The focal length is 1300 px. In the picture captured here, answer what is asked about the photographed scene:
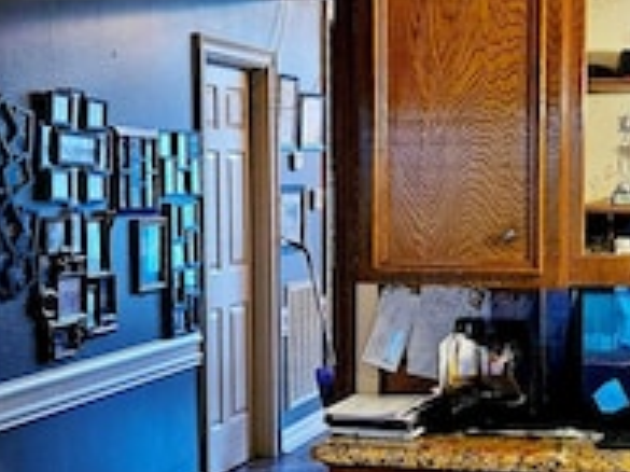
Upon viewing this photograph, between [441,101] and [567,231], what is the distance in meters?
0.44

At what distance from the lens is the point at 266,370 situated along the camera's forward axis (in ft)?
21.8

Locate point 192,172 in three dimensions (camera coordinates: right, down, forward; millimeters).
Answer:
(-525, -272, 5765)

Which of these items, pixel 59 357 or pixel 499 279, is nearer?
pixel 499 279

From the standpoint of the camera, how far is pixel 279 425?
6.69 meters

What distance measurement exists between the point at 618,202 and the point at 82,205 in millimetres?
2267

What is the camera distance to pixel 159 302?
5.51 metres

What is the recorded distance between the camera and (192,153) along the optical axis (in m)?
5.77

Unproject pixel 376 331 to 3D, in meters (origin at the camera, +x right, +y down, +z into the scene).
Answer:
(0.17, 0.26, 3.59)

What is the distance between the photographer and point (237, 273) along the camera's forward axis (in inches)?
254

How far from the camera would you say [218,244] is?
6184 mm

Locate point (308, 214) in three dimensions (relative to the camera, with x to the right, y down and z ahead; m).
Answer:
(-0.03, -0.11, 7.14)

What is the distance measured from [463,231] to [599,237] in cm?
36

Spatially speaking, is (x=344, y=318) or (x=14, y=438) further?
(x=14, y=438)

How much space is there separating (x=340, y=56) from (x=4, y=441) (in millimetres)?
1808

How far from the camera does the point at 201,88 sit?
230 inches

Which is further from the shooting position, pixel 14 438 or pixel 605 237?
pixel 14 438

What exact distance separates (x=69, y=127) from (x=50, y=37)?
317mm

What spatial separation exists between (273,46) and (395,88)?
3520 millimetres

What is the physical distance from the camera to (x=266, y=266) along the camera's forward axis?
21.6ft

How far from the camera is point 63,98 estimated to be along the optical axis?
183 inches
